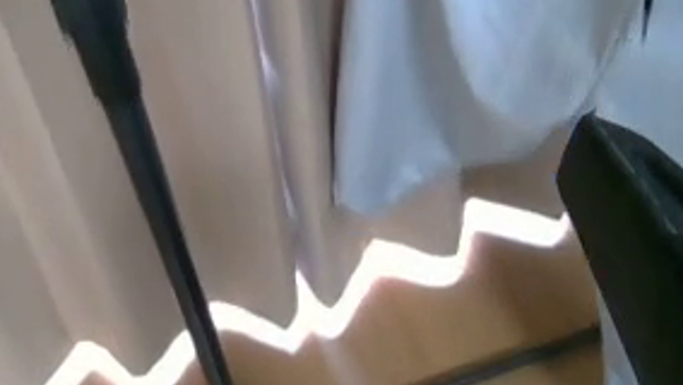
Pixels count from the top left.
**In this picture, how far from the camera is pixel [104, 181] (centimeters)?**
76.0 centimeters from the camera.

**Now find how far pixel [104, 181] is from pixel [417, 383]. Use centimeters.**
That's roughly 51.9 centimeters.

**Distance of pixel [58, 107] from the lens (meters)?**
Estimated at 0.666 meters.

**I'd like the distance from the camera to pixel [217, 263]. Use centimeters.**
Maybe 91.1 centimeters.

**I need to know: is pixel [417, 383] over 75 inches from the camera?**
no

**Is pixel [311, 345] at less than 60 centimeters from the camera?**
no

